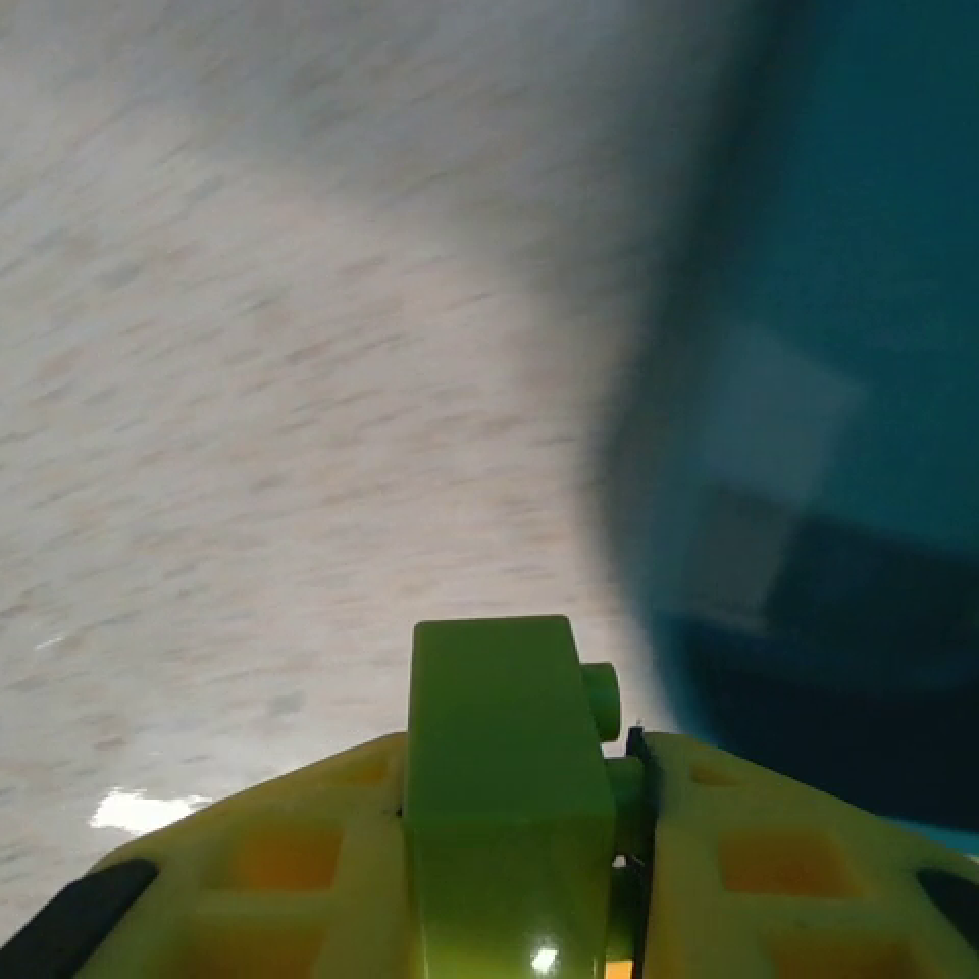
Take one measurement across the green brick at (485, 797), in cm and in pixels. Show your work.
Real size ≈ 1.9 cm
Edges: (406, 797), (612, 797)
Size in pixels = 612 - 406 = 206 px
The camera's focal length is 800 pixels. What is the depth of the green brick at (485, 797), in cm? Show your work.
Depth = focal length · real size / size in pixels = 800 · 1.9 / 206 = 7.4 cm
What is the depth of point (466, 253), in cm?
18.2
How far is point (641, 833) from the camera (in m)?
0.08
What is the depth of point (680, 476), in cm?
20.2
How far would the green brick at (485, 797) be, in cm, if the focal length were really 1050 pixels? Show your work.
Depth = focal length · real size / size in pixels = 1050 · 1.9 / 206 = 9.7 cm
